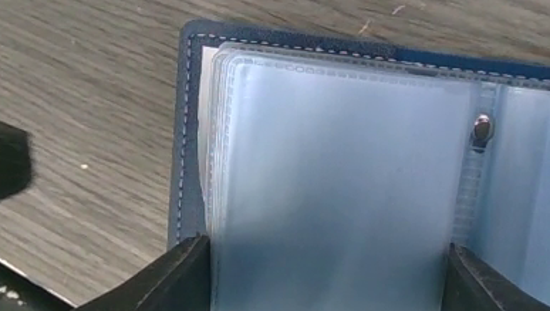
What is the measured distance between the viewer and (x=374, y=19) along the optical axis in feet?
0.517

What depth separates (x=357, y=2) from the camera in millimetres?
159

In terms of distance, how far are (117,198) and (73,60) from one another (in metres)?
0.045

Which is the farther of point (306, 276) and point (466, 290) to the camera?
point (306, 276)

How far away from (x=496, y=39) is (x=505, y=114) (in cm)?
2.2

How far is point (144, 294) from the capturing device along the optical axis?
108 millimetres

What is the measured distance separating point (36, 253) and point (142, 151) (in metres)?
0.057

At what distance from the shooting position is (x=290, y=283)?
0.445 ft

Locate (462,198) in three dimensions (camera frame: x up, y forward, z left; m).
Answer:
(-0.010, 0.137, -0.043)

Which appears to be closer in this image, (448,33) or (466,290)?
(466,290)

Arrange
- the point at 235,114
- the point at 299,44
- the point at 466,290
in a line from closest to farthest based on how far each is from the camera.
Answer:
1. the point at 466,290
2. the point at 235,114
3. the point at 299,44

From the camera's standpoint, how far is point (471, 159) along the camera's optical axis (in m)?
0.136

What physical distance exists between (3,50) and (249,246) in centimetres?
12.5

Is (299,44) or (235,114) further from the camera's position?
(299,44)

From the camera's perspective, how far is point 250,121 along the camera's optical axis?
132 mm

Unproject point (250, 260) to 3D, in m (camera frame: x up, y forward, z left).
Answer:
(-0.023, 0.137, 0.005)

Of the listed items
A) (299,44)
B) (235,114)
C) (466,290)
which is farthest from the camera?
(299,44)

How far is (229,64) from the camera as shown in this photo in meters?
0.133

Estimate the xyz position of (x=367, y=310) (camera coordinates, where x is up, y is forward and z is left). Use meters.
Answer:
(-0.035, 0.135, -0.021)

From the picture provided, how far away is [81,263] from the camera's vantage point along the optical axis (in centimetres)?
20.5

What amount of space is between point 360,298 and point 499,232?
0.117 ft

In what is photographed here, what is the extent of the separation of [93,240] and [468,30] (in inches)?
5.20

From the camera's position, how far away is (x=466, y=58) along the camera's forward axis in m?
0.148
